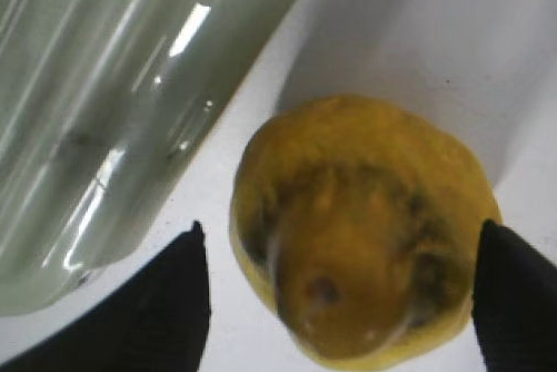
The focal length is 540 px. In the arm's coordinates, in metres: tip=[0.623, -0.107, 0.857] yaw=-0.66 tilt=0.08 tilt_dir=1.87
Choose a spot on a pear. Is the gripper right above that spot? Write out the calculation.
Pear: pixel (361, 231)
Going straight down, the gripper lands at: (341, 257)
Gap right in the picture ≈ 0.004 m
Gap up in the picture ≈ 0.011 m
Picture right, in the arm's axes = (cos(yaw), sin(yaw)) = (cos(-0.66), sin(-0.66)) = (0.790, -0.613)
Picture up, in the arm's axes = (-sin(yaw), cos(yaw)) = (0.613, 0.790)
Move = gap right × picture right + gap up × picture up = 0.004 × (0.790, -0.613) + 0.011 × (0.613, 0.790) = (0.010, 0.006) m
Goal = tip + move = (0.623, -0.107) + (0.010, 0.006) = (0.633, -0.101) m
Distance to move = √(0.010² + 0.006²) = 0.012 m
Lined up (within 0.02 m)? 0.012 < 0.02, so yes
